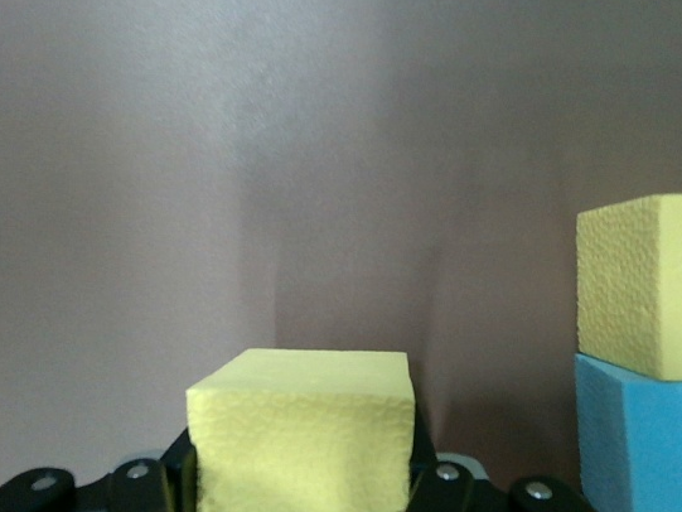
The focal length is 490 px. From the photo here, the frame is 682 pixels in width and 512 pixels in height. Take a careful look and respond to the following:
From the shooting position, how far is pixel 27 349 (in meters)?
0.22

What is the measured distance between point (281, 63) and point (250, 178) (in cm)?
5.2

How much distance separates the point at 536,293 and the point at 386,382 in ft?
0.35

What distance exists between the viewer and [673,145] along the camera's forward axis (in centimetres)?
20.9

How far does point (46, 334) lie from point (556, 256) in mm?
228

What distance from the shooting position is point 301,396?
0.12 metres

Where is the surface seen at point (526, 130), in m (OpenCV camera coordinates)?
(0.080, -0.054, 0.211)

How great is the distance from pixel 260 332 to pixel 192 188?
0.230 ft

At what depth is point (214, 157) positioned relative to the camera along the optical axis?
215 millimetres

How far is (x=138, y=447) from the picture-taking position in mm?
215

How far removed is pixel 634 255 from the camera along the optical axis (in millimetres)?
167

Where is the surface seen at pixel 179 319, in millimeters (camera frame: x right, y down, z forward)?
(-71, 28, 215)

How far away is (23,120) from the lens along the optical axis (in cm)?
21.8

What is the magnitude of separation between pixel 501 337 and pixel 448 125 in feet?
0.31

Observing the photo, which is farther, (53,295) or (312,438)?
(53,295)

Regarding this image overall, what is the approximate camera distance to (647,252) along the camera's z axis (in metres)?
0.16

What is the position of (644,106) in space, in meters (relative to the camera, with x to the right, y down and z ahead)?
(0.131, -0.065, 0.209)

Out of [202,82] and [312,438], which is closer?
[312,438]

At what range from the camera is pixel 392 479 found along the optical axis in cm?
12.0

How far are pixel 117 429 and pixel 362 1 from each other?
21.8cm

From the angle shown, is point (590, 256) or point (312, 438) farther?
point (590, 256)
